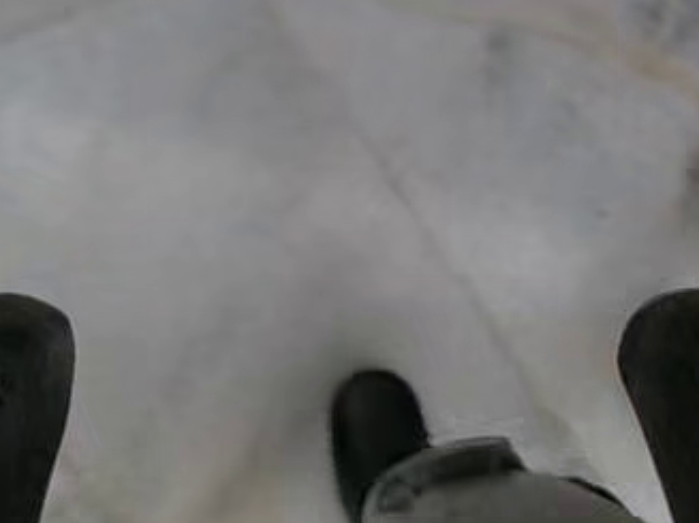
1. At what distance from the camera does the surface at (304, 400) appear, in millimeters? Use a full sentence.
The surface at (304, 400) appears at a camera distance of 626 mm.
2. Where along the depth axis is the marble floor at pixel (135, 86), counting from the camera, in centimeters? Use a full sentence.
The marble floor at pixel (135, 86) has a depth from the camera of 61.9 cm.
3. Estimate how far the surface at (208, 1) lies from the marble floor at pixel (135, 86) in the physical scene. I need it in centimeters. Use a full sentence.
In the real scene, the marble floor at pixel (135, 86) and the surface at (208, 1) are separated by 8.0 cm, point to point.
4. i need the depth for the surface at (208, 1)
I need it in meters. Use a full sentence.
Seen from the camera, the surface at (208, 1) lies at a depth of 0.621 m.
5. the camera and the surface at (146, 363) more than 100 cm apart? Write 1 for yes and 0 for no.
0
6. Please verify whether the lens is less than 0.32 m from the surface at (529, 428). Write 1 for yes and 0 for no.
0
